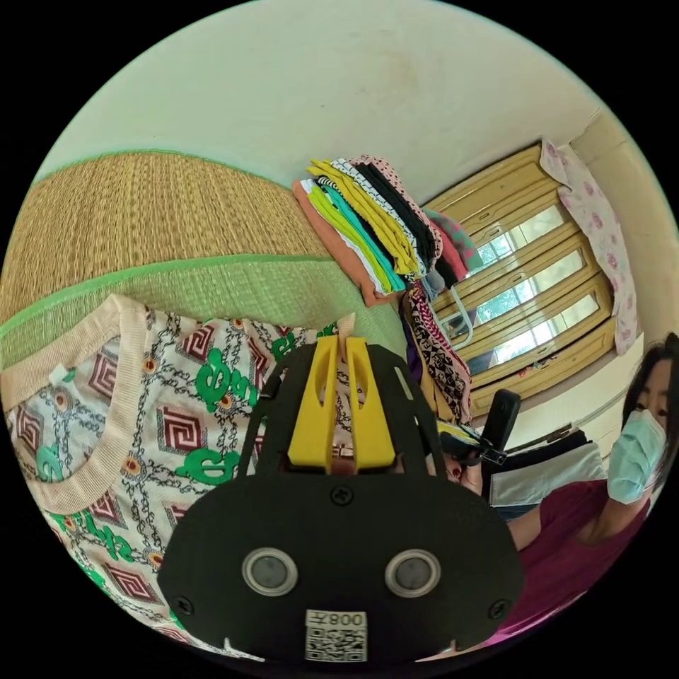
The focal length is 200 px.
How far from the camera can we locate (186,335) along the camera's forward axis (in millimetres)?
197

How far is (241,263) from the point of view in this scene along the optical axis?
1.029 ft

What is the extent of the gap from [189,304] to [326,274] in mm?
382

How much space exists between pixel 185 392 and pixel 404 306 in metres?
0.942

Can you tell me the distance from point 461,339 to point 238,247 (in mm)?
2038

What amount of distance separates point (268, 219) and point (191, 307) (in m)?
0.341

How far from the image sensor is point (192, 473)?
0.145m

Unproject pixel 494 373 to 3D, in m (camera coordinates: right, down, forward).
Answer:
(1.535, 0.271, 1.658)

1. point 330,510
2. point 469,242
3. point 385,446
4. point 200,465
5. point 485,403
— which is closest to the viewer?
point 330,510

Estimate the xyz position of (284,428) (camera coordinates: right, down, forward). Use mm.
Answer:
(-22, 31, 71)

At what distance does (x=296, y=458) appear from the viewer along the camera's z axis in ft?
0.203

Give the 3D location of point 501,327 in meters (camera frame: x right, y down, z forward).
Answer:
(1.524, -0.184, 1.546)

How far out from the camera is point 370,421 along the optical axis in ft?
0.246

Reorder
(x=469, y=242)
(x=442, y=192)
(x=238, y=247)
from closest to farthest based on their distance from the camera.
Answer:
(x=238, y=247) → (x=469, y=242) → (x=442, y=192)

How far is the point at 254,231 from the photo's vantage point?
1.220 ft

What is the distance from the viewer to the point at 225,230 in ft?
1.000

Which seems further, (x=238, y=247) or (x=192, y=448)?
(x=238, y=247)

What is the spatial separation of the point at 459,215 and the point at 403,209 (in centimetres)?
137.4

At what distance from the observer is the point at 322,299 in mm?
473

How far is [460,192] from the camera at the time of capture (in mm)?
1208

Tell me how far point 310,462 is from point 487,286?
2.002 metres

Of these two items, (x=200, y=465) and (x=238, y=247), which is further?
(x=238, y=247)
